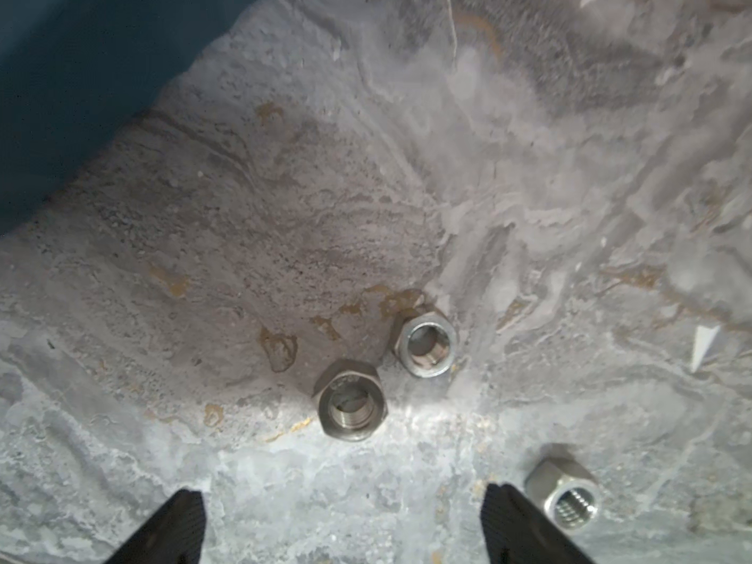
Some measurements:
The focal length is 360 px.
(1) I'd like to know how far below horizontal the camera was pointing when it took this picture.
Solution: around 77°
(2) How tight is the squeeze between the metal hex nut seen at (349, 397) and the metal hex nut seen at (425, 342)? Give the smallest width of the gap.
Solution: around 0.009 m
